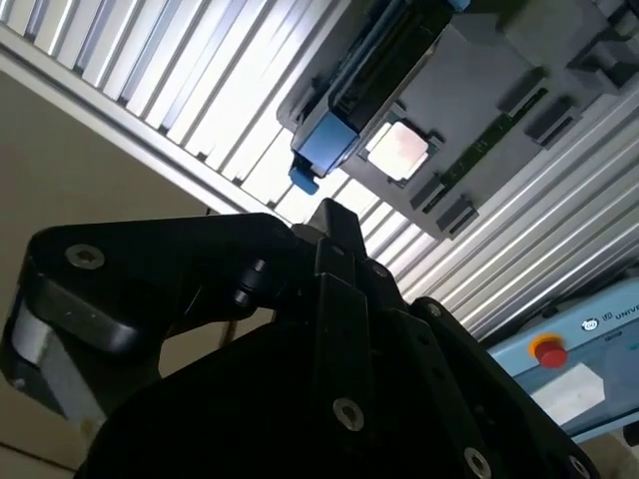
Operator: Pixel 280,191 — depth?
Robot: 38.3 cm.
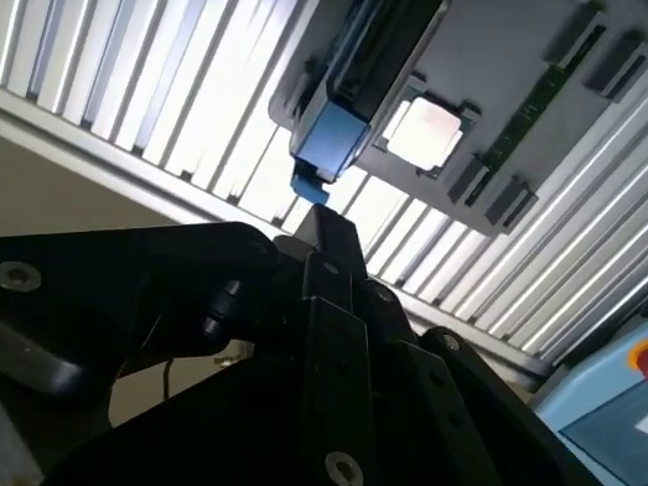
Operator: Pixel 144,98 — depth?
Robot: 34.7 cm.
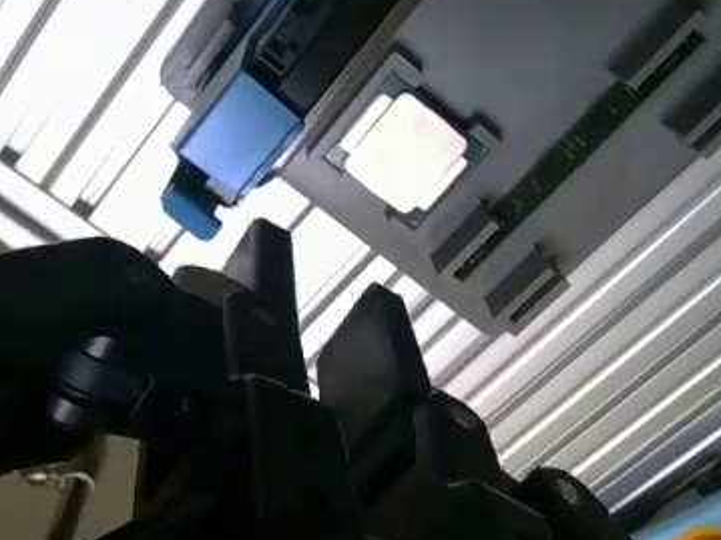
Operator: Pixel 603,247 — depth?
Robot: 39.6 cm.
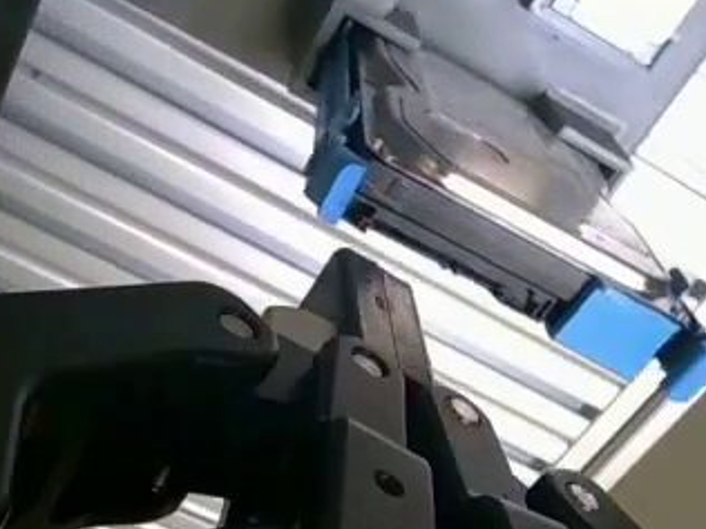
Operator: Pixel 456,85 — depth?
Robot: 31.0 cm.
